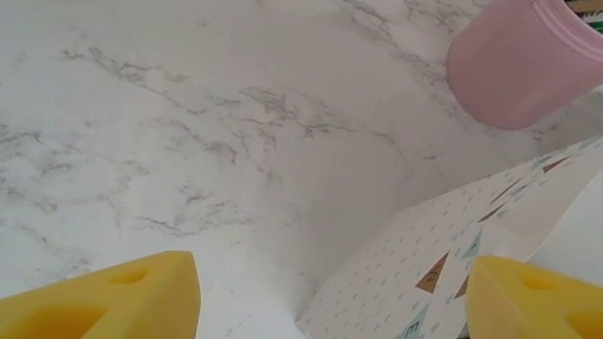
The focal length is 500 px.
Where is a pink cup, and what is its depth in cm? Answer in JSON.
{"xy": [526, 56], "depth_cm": 34.5}
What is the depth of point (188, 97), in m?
0.40
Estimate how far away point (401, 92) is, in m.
0.43
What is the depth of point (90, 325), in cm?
7.0
